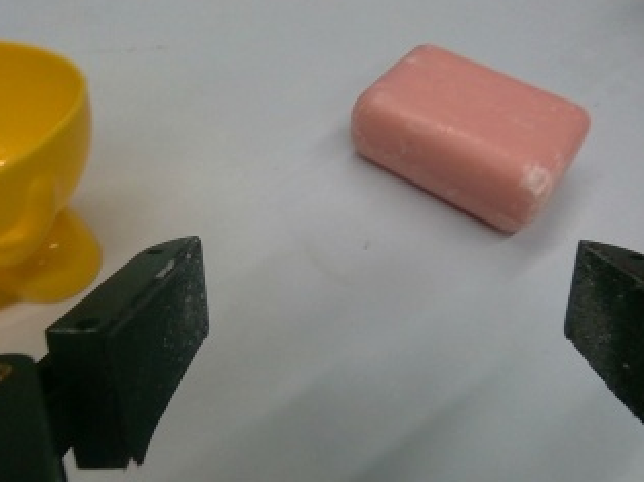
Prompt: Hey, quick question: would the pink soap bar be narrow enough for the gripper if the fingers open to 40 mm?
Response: no

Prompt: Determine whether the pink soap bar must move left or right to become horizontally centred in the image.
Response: left

